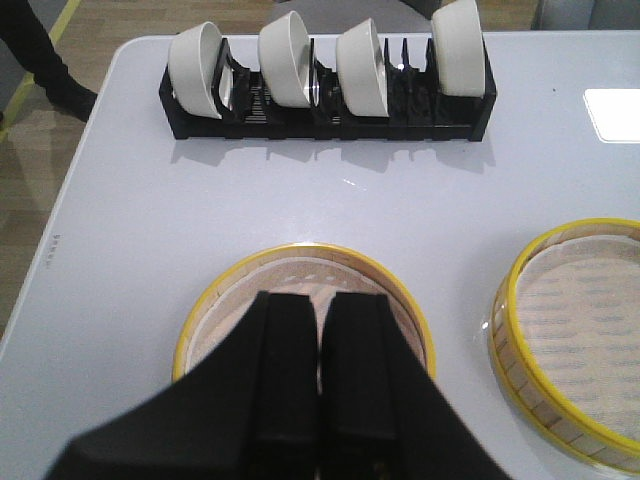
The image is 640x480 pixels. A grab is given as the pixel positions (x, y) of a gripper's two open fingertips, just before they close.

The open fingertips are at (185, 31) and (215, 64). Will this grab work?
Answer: No

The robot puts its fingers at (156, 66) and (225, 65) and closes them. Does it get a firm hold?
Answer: Yes

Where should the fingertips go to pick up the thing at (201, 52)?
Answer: [[163, 59], [229, 37]]

